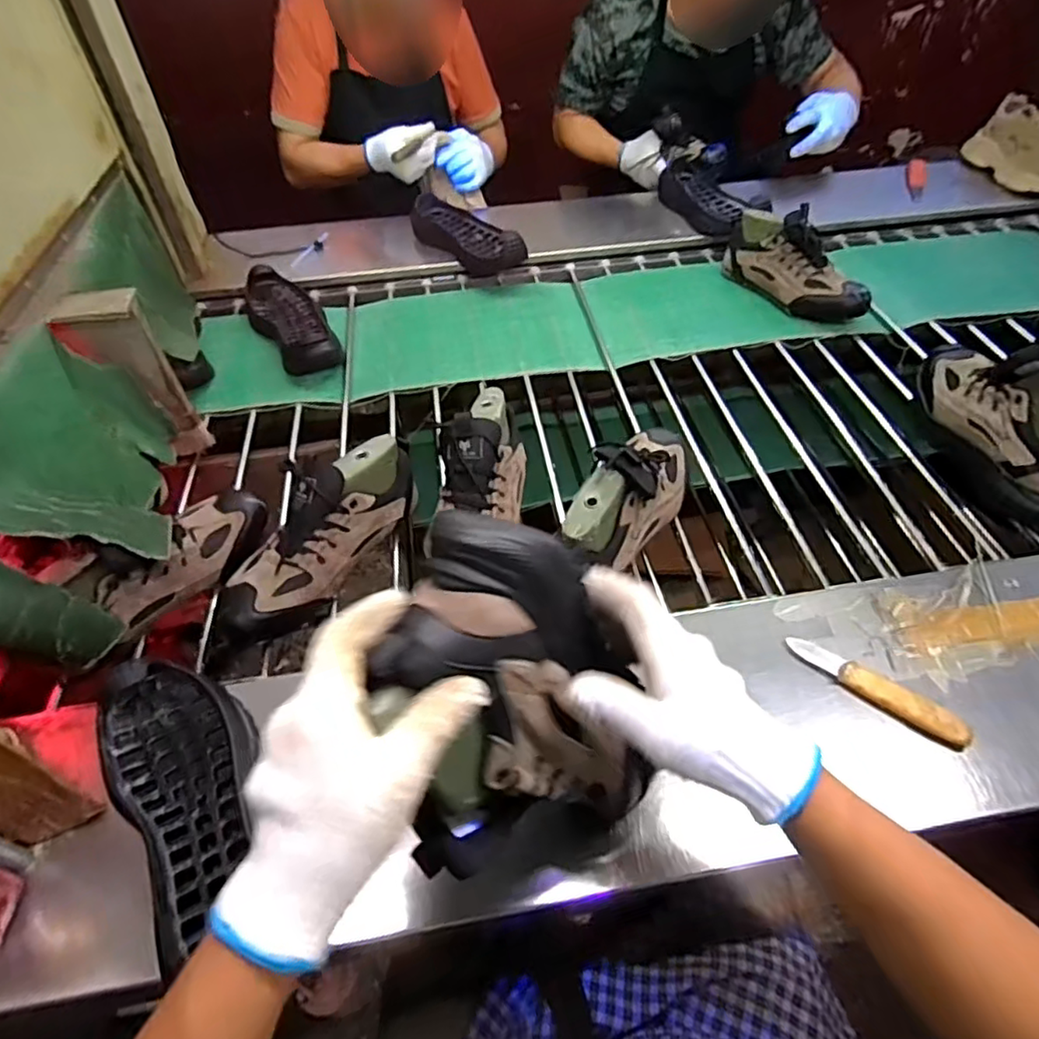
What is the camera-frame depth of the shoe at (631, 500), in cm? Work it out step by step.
Opposite edges: (659, 428), (600, 563)
Actual span parallel to the image plane: about 17.0 cm
Span in the image = sqrt((659 - 600)^2 + (563 - 428)^2) = 147 px
Focal length: about 620 px
Distance = focal length * actual span / span in the image = 620 * 17.0 / 147 = 71.7 cm
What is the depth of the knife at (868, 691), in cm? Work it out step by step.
Opposite edges: (785, 639), (972, 742)
Actual span parallel to the image plane: about 20.2 cm
Span in the image = sqrt((972 - 785)^2 + (742 - 639)^2) = 213 px
Distance = focal length * actual span / span in the image = 620 * 20.2 / 213 = 58.8 cm
